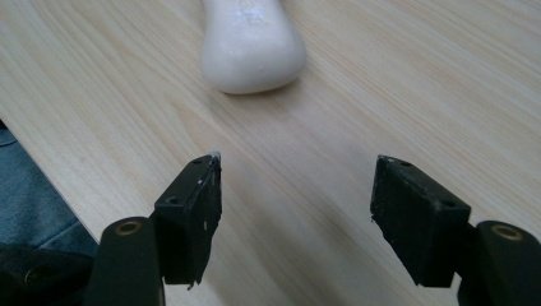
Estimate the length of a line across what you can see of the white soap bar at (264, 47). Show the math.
Actual span ≈ 4.7 cm
Edge pixels: (203, 47), (304, 47)
Span in the image = 304 - 203 = 101 px
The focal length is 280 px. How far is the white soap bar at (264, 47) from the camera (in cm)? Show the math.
Depth = focal length · actual span / span in the image = 280 · 4.7 / 101 = 13.0 cm
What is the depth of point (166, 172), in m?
0.132
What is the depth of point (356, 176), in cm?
13.3
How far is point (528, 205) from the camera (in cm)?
13.0
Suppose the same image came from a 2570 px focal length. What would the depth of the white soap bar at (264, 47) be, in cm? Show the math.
Depth = focal length · actual span / span in the image = 2570 · 4.7 / 101 = 119.6 cm
